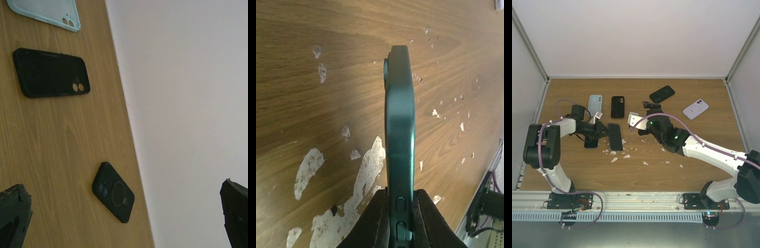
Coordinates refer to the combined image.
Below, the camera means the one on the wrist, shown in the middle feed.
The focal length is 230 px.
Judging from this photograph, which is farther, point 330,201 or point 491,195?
point 491,195

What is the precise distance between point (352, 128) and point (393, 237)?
0.078 m

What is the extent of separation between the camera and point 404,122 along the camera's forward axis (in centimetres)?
6.8

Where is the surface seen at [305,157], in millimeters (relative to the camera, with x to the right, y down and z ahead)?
(-38, 17, 122)

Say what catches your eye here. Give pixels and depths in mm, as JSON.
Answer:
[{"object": "brown wooden table", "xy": [285, 68], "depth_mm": 106}, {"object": "dark teal rectangular phone case", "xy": [400, 125], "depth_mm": 68}]

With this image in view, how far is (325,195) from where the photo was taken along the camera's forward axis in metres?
0.137

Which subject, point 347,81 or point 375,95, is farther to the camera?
point 375,95

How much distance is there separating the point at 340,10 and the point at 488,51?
37.1 cm

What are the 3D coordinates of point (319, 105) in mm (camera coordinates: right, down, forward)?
(-32, -10, 124)

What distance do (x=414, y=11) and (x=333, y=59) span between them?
0.315 ft

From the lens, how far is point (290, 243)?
0.123 meters

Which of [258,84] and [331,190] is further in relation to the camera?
[331,190]

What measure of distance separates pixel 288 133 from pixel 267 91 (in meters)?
0.022

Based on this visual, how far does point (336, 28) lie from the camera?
0.124 m

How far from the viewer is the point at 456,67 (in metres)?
0.282

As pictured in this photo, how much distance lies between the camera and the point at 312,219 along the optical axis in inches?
5.19

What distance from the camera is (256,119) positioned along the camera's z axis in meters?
0.099

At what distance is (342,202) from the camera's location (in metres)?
0.150
